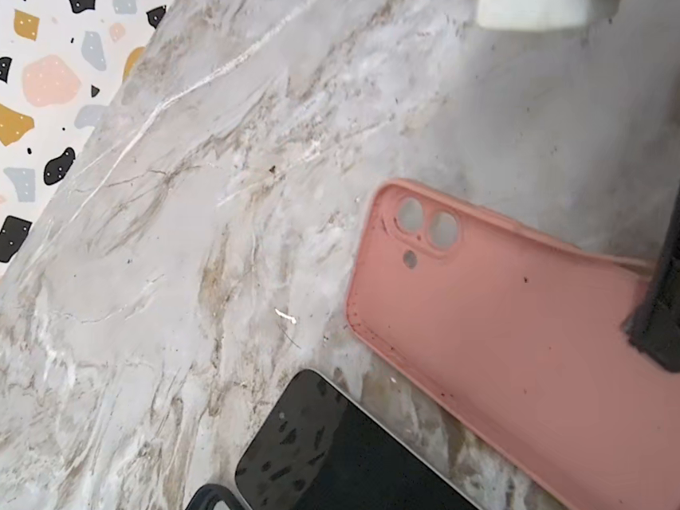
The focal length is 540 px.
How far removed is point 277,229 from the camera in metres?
0.341

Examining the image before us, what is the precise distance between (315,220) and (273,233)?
31mm

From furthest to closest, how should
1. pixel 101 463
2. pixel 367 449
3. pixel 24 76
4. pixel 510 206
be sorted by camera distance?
pixel 24 76 → pixel 101 463 → pixel 510 206 → pixel 367 449

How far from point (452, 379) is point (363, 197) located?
0.116 m

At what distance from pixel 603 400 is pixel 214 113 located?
34.2 centimetres

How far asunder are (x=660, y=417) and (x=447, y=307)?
7.9 cm

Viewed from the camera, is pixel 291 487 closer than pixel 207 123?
Yes

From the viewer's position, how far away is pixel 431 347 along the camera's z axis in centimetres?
24.7

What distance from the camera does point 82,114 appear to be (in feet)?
1.913

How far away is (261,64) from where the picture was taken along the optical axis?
1.410 feet

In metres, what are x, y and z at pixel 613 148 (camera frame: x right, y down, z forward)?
(0.107, -0.040, 0.256)

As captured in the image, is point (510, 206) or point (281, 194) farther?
point (281, 194)

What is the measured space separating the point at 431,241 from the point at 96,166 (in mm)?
410

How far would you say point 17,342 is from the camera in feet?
1.530

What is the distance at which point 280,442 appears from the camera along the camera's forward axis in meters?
0.261

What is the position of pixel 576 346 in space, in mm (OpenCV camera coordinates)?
(79, 31, 210)

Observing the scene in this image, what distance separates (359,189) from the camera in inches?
12.57

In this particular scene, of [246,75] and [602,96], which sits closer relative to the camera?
[602,96]

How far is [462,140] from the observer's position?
0.297 m

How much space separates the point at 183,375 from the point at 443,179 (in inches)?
7.38

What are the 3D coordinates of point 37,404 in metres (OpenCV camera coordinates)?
(-0.254, 0.118, 0.402)

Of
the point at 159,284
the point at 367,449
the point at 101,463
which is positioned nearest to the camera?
the point at 367,449

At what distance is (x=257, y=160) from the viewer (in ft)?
1.252
